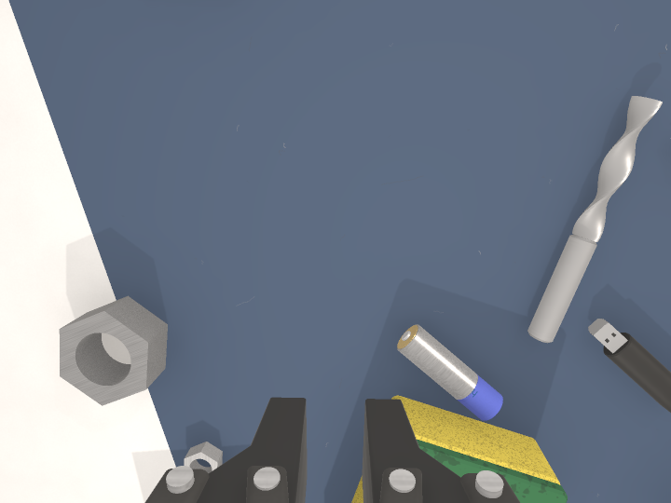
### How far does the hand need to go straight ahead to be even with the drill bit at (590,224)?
Still 9.4 cm.

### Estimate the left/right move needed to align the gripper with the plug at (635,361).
12.4 cm to the right, roughly.

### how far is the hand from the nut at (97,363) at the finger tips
15.0 cm in a straight line.

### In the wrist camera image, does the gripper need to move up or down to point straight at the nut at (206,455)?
Head down to aim at the nut at (206,455).

